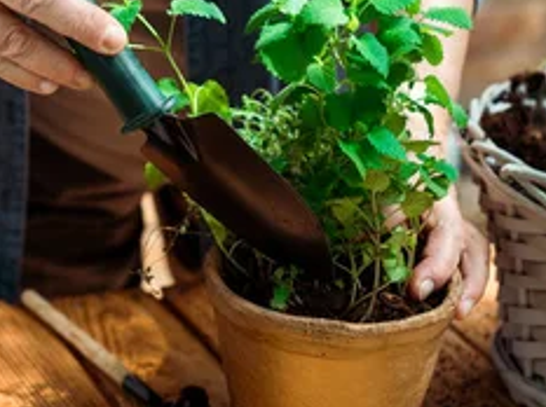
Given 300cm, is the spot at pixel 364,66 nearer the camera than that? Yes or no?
yes
